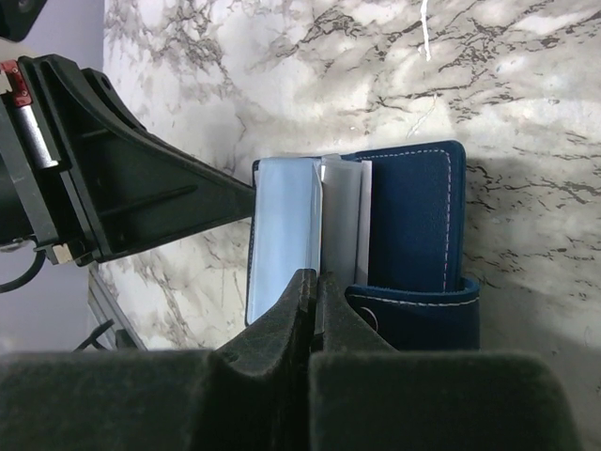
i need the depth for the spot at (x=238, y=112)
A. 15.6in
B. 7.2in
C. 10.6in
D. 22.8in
C. 10.6in
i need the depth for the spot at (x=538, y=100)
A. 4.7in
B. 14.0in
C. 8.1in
A. 4.7in
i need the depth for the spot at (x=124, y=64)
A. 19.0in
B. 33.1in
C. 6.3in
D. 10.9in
A. 19.0in
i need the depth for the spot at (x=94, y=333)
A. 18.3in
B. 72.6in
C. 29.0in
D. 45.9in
A. 18.3in
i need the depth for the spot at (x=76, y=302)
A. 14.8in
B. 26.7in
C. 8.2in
B. 26.7in
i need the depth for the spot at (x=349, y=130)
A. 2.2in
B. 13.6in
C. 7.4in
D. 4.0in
C. 7.4in
